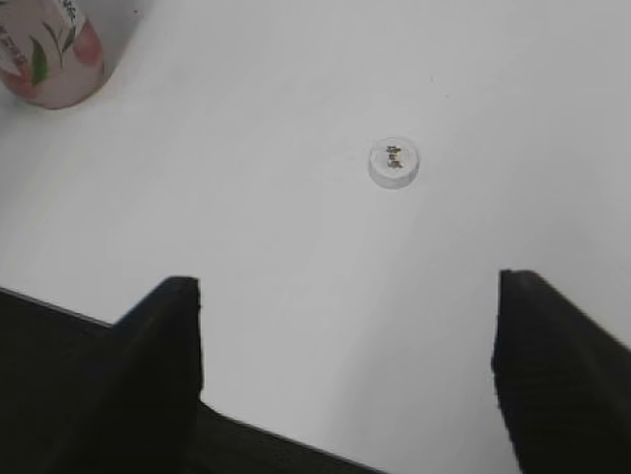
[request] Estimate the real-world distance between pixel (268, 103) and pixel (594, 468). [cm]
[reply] I get 35.6cm.
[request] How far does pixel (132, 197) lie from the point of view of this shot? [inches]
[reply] Roughly 15.4in.
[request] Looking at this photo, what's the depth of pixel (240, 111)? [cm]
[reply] The camera is 41.0cm from pixel (240, 111).
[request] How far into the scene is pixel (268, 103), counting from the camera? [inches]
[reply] About 16.2in.
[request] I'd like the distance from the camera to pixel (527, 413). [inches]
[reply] It's about 4.1in away.
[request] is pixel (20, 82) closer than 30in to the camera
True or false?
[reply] true
